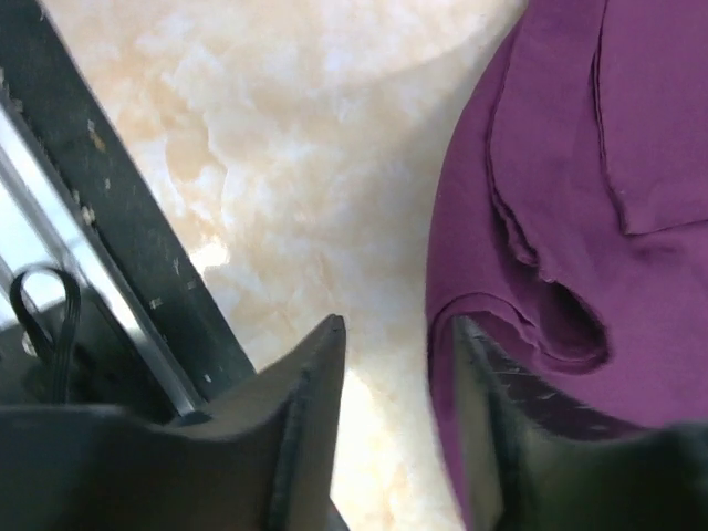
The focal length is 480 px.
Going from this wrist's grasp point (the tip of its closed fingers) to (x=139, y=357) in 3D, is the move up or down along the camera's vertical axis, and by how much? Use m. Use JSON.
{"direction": "down", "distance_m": 0.034}

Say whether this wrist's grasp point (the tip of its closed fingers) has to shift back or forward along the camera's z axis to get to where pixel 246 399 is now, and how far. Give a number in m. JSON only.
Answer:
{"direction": "back", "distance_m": 0.061}

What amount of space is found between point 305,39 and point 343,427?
24.7cm

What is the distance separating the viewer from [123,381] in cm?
28.6

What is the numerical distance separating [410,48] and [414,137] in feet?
0.18

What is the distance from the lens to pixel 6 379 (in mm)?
273

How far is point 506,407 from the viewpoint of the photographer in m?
0.08

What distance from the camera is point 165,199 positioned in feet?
0.93

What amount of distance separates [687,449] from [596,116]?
320 mm

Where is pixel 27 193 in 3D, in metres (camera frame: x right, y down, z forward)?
(-0.174, -0.039, 0.270)

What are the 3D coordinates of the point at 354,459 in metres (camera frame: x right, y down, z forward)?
(0.001, 0.133, 0.327)

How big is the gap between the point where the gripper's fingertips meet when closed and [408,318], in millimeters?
177

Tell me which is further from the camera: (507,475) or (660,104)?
(660,104)

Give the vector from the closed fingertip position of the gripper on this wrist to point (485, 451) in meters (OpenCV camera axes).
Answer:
(0.011, 0.015, -0.061)

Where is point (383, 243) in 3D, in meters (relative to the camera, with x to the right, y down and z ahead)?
(0.020, -0.014, 0.313)

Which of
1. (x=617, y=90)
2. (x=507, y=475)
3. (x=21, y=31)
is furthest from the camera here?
(x=617, y=90)

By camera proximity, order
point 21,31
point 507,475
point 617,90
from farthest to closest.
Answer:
point 617,90
point 21,31
point 507,475

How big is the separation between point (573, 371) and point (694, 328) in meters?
0.11

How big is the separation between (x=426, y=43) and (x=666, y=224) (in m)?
0.20

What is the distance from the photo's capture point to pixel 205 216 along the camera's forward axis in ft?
0.94

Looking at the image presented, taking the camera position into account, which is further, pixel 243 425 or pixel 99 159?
pixel 99 159

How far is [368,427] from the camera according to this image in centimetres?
32.7

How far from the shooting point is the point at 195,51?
10.86 inches

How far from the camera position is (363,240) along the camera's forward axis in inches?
12.19

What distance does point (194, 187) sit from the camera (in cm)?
28.5

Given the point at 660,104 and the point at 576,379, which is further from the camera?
the point at 660,104

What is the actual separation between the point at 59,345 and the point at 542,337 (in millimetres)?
273
